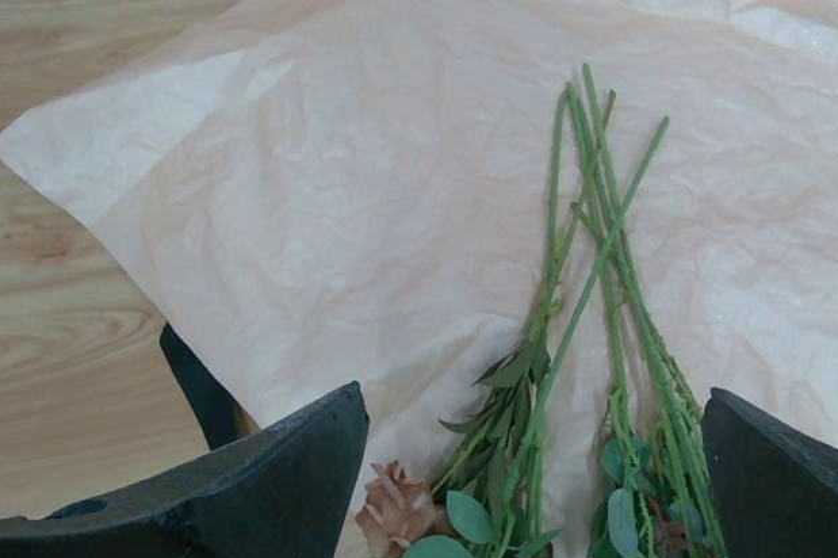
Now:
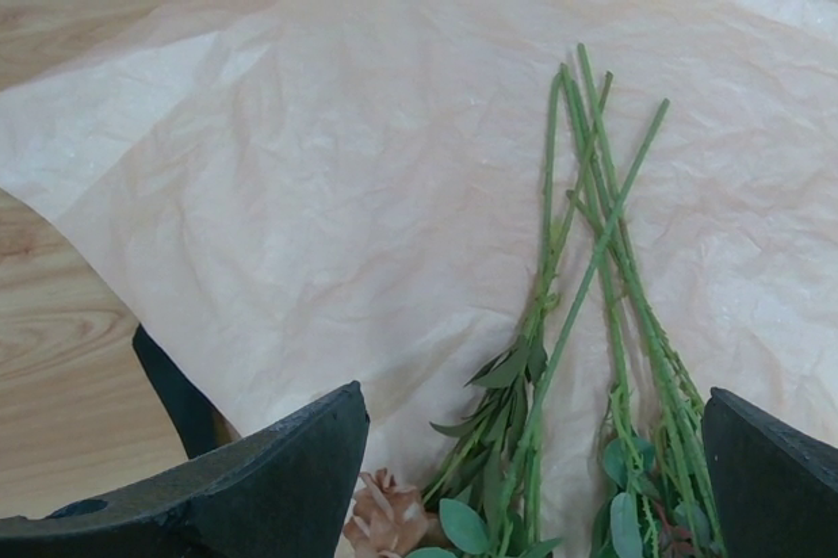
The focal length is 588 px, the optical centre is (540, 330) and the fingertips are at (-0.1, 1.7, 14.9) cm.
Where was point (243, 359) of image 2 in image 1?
[263, 357]
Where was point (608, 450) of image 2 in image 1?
[607, 449]
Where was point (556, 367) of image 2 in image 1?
[558, 369]
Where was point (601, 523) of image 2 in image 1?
[599, 518]
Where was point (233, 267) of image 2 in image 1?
[255, 270]
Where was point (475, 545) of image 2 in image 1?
[480, 534]
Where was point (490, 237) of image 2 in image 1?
[498, 246]
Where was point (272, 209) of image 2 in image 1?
[293, 216]
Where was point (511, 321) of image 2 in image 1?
[516, 325]
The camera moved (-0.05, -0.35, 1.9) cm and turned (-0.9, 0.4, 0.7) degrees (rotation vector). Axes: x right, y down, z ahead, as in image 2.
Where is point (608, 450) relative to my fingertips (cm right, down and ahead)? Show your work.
Same point in image 1: (607, 449)
Lens distortion: small, but the point shifts too little to triangulate reliably
Depth ~ 34.1 cm
Right of the camera = (x - centre x) * depth / focal length = (608 - 540) * 34.1 / 588 = 3.9 cm
Down from the camera = (y - centre y) * depth / focal length = (450 - 330) * 34.1 / 588 = 7.0 cm
From the fingertips = (right, down, depth) - fingertips = (3.9, 7.0, 34.1) - (-0.1, 1.7, 14.9) = (4.0, 5.3, 19.2) cm
Is that point where the fingertips would close? no
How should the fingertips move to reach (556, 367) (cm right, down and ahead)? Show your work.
Same point in image 1: (558, 369)
Lens distortion: small
Corrected for the turn = (558, 369) rotated by (0.9, -0.4, -0.7) degrees = (554, 360)
Shift in y = 360 - 367 = -7 px, too small to triangulate
Depth ~ 36.0 cm
Right of the camera = (x - centre x) * depth / focal length = (556 - 540) * 36.0 / 588 = 1.0 cm
Down from the camera = (y - centre y) * depth / focal length = (367 - 330) * 36.0 / 588 = 2.3 cm
From the fingertips = (right, down, depth) - fingertips = (1.0, 2.3, 36.0) - (-0.1, 1.7, 14.9) = (1.1, 0.6, 21.1) cm
Is that point where the fingertips would close? no
